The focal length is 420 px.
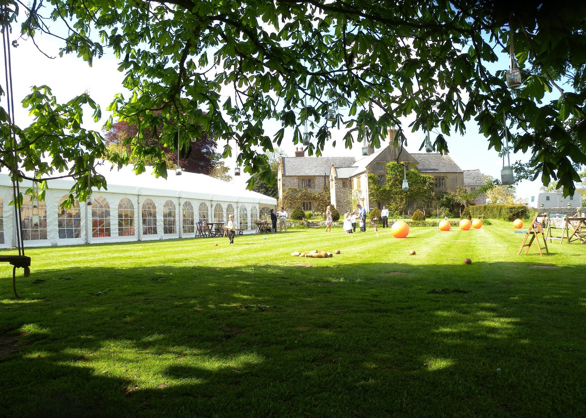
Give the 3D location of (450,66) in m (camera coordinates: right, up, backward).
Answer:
(1.66, 1.50, -4.38)

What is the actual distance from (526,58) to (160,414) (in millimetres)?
4658

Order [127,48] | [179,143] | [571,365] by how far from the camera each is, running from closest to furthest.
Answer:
[571,365], [179,143], [127,48]

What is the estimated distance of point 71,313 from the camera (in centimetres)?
504

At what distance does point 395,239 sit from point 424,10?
1370 centimetres

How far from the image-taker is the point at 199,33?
5945 mm

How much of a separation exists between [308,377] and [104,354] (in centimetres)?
184

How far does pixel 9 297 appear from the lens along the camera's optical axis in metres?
5.94

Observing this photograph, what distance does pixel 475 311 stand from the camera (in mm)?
5125

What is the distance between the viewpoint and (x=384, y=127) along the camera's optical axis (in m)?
5.12

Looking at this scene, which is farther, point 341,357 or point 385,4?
point 385,4

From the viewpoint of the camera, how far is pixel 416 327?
4.44 meters

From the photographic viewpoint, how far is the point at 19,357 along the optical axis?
3.64 m

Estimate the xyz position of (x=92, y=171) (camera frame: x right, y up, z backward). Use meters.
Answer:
(-3.07, 0.58, -6.39)

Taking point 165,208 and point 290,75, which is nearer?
point 290,75

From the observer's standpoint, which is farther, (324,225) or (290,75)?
(324,225)

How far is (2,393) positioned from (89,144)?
4.03m

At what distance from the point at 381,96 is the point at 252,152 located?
2097 mm

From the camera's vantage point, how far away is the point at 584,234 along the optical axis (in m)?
15.4

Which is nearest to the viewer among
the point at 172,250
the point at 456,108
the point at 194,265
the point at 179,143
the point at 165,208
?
the point at 456,108

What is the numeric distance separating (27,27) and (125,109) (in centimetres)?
174

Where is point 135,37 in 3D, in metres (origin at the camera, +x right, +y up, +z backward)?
(-2.73, 2.97, -7.21)

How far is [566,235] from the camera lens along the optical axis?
1617cm
